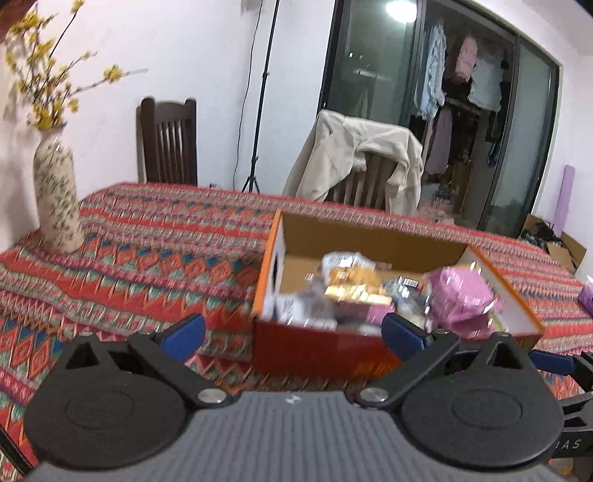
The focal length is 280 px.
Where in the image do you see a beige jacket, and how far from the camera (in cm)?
(355, 159), 113.4 cm

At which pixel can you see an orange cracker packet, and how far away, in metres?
(351,276), 0.264 metres

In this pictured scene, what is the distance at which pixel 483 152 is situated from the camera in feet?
9.905

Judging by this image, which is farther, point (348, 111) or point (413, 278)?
point (348, 111)

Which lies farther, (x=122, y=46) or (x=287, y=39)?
(x=287, y=39)

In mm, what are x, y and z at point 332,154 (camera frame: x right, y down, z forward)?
(159, -387, 1114)

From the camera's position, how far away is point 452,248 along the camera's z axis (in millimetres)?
409

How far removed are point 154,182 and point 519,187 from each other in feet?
9.708

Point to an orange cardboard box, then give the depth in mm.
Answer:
(314, 349), 206 mm

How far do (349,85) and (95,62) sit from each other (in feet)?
5.833

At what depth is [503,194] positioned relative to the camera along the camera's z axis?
6.888 feet

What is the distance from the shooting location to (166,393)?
2.17 inches

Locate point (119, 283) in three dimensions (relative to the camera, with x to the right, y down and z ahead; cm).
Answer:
(-21.8, 4.6, 29.3)

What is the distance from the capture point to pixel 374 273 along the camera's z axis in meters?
0.272

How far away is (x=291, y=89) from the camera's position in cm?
160.3

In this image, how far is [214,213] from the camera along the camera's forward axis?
1.721ft

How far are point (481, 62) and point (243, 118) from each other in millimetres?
2628

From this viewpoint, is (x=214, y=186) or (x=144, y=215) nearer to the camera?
(x=144, y=215)

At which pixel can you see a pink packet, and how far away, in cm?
(461,299), 24.8 cm

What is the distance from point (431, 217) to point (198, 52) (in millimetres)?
3048

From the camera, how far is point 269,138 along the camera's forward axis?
1715 millimetres
